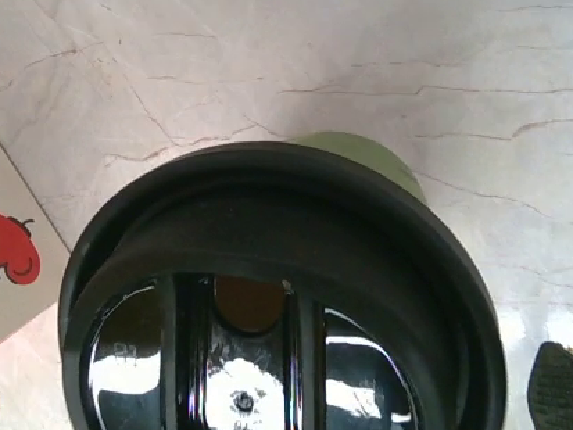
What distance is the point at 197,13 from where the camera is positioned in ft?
0.652

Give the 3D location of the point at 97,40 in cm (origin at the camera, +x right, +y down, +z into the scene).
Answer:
(-7.6, -7.0, 21.1)

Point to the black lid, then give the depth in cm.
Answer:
[282,348], 10.2 cm

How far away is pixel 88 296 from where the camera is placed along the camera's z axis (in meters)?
0.103

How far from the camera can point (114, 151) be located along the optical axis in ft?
0.738

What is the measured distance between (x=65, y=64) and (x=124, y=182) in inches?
2.15

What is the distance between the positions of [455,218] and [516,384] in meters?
0.069

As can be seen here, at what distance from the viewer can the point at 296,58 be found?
19.6 centimetres

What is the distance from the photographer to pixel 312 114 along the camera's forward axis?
20.1cm

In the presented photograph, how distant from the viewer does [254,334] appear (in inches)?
4.07

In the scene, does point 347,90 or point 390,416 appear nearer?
point 390,416

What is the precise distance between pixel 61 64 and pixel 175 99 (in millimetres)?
53

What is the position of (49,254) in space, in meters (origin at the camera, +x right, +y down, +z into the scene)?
(-0.105, 0.018, 0.237)

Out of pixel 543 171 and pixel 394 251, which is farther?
pixel 543 171

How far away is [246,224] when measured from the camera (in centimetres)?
10.1

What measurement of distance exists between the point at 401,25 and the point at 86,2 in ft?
0.404

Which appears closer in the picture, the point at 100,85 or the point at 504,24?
the point at 504,24

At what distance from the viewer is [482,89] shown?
18.5 cm
